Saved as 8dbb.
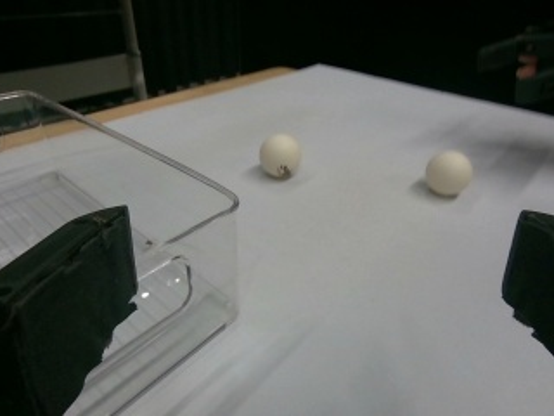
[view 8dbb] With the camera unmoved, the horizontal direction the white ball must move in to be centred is left.
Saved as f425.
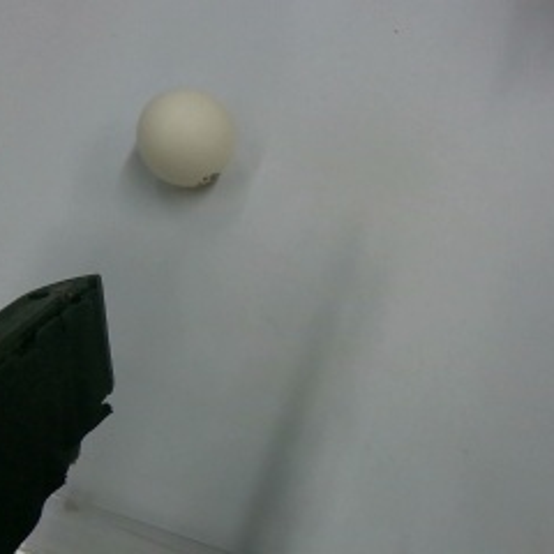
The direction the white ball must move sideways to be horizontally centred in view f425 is right.
